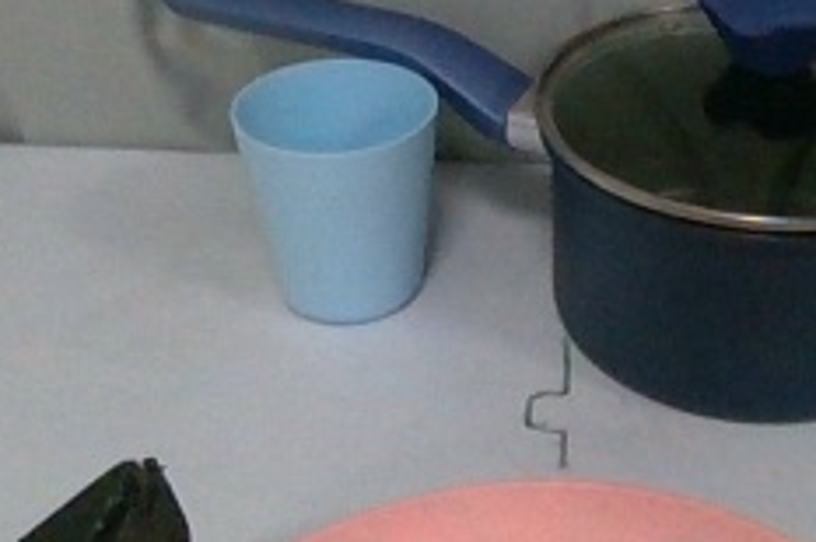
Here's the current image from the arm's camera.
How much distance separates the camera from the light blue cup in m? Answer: 0.502 metres
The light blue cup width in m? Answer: 0.065 metres
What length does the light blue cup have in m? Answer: 0.103 metres
